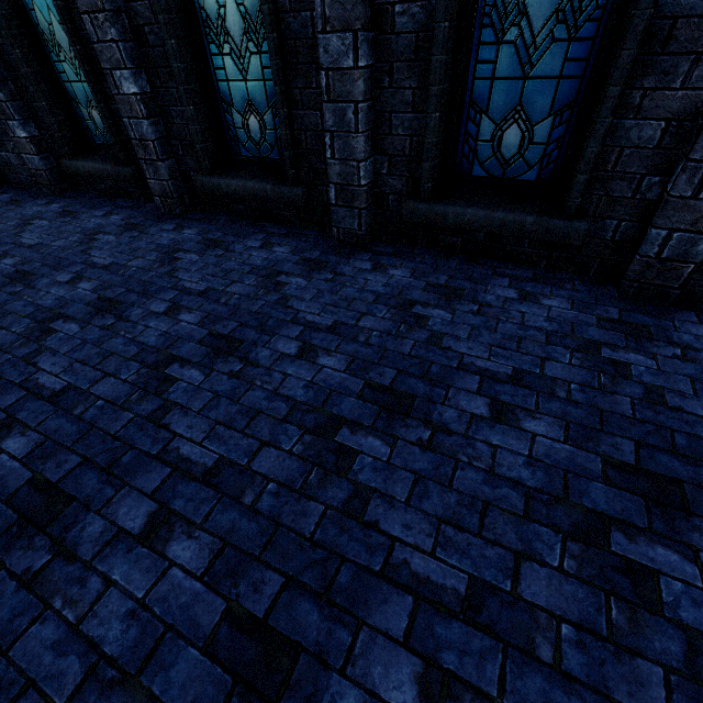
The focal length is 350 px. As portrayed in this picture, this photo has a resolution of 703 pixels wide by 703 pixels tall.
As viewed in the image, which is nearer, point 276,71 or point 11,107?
point 276,71

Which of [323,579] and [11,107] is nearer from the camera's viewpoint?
[323,579]

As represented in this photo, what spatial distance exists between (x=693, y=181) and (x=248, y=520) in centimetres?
379

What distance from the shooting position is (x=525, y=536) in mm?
1739

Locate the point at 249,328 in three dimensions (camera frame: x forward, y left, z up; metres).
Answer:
(3.09, 0.89, 0.20)

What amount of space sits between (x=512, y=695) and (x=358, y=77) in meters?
4.16

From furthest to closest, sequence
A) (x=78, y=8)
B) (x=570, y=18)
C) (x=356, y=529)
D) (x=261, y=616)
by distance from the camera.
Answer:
1. (x=78, y=8)
2. (x=570, y=18)
3. (x=356, y=529)
4. (x=261, y=616)

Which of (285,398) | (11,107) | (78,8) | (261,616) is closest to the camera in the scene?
(261,616)

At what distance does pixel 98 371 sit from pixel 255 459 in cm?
162

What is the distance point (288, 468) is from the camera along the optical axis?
2068 millimetres

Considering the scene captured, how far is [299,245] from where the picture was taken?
4309mm

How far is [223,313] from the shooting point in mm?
3285

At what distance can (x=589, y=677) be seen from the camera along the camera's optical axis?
136cm

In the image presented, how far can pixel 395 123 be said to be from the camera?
3.44m

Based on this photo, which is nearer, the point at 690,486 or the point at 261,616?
the point at 261,616

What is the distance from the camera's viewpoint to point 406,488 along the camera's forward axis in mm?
1949

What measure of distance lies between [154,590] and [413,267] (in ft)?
11.0

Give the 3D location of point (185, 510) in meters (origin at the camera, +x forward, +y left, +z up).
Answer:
(1.91, 0.90, -0.86)

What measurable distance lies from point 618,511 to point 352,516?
4.52 ft

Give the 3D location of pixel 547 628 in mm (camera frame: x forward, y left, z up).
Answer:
(1470, -820, -1160)

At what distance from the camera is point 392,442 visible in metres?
2.17

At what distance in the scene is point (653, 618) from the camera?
1479mm

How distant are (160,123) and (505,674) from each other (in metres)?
6.17
